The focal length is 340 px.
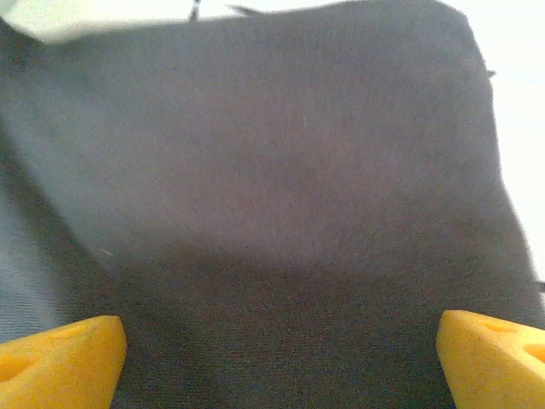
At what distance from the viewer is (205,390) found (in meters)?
0.099

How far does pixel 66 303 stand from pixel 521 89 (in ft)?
0.701

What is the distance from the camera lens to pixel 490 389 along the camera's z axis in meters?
0.072

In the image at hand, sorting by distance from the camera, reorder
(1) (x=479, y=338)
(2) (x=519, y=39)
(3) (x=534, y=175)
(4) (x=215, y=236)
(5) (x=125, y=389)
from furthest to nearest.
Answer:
(2) (x=519, y=39)
(3) (x=534, y=175)
(4) (x=215, y=236)
(5) (x=125, y=389)
(1) (x=479, y=338)

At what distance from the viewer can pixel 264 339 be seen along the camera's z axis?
105mm

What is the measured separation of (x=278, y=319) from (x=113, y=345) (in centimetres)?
4.8

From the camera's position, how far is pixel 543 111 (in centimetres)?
15.8

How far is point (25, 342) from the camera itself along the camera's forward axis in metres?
0.074

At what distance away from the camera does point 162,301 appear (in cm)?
10.8

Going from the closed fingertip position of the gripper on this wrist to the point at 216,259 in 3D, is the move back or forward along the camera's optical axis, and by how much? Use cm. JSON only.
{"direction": "forward", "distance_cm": 2.1}

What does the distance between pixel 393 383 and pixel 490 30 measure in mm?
181

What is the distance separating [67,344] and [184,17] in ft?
0.553

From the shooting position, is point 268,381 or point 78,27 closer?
point 268,381

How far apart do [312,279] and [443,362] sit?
4.3 centimetres

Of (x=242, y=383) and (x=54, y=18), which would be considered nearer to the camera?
(x=242, y=383)

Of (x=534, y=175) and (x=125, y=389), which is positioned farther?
(x=534, y=175)

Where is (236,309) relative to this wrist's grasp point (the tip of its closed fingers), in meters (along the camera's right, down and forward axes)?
(-0.014, -0.002, 0.015)

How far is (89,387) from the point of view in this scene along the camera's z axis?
78 millimetres

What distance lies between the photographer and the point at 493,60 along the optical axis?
0.168 metres

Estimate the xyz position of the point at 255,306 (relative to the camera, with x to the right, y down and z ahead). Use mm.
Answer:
(-6, 32, 109)

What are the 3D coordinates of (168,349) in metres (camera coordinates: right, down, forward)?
(-0.032, 0.043, 0.102)

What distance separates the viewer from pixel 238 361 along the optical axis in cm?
10.3

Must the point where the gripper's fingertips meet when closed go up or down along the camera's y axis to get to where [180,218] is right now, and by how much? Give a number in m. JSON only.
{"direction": "up", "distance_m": 0.031}

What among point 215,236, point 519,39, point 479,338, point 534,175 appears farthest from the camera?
point 519,39

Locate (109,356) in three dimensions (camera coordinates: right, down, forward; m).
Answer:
(-0.042, 0.038, 0.086)

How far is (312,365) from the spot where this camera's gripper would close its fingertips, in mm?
20
